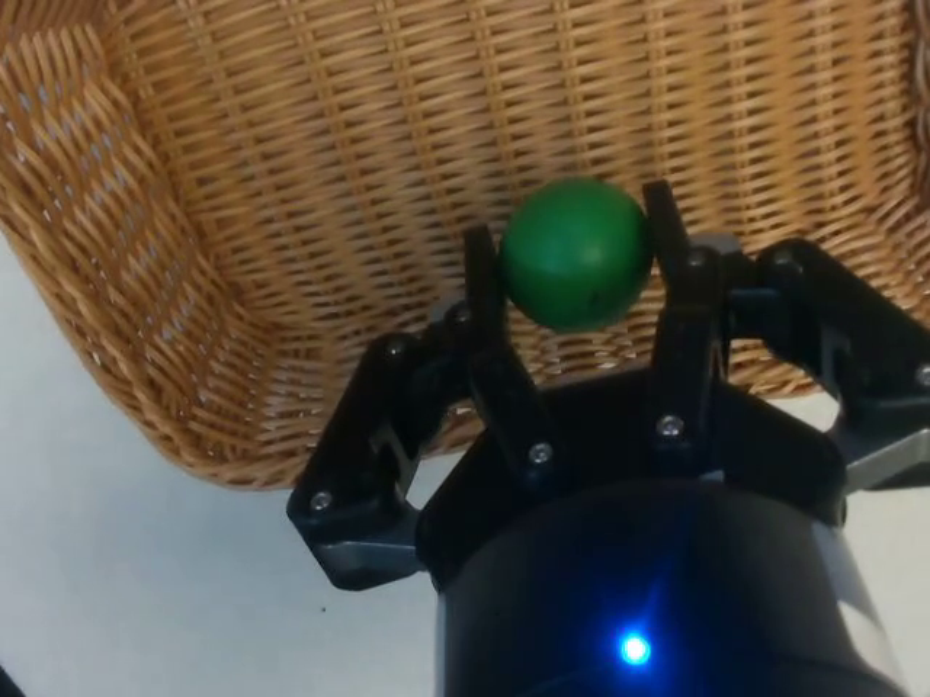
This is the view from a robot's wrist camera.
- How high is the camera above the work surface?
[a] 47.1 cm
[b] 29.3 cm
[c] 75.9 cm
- b
